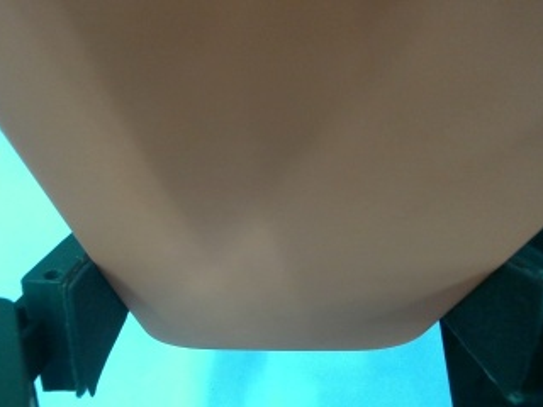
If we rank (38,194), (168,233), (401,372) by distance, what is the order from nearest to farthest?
(168,233), (401,372), (38,194)

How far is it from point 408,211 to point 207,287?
3.9cm

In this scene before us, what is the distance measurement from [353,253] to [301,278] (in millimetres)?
12

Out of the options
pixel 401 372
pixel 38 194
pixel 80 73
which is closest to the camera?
pixel 80 73

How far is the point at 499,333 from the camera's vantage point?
0.072m

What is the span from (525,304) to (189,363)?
13.2 centimetres

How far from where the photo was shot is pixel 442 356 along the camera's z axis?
16.4 centimetres

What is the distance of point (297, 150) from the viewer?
0.142 feet

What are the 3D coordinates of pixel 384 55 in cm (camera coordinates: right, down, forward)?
(1.0, -1.3, 3.4)

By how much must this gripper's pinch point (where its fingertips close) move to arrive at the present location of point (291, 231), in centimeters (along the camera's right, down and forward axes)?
(0.3, -0.3, -5.7)

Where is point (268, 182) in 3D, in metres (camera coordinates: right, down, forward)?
(0.000, -0.003, 0.048)

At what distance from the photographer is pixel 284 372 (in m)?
0.158

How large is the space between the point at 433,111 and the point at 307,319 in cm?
5.7

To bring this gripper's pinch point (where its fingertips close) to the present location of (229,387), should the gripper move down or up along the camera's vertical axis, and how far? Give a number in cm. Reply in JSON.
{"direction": "down", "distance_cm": 7.1}

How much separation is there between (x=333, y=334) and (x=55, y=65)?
82 millimetres

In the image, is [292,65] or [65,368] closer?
[292,65]

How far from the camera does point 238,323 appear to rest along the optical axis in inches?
3.38

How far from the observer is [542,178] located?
0.160ft

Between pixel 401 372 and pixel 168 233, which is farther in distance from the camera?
pixel 401 372

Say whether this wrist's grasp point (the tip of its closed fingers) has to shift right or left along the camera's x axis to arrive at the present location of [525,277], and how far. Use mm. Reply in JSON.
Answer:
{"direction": "right", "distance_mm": 43}

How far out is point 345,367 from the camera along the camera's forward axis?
0.160 meters

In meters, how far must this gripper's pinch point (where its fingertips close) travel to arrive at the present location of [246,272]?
0.048

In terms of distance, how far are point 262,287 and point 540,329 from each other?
0.154 feet

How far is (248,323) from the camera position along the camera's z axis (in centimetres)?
8.6

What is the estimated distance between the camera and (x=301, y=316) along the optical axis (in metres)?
0.083

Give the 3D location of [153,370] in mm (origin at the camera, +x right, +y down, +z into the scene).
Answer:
(-51, 73, 155)

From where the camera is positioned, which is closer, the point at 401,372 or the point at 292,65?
the point at 292,65
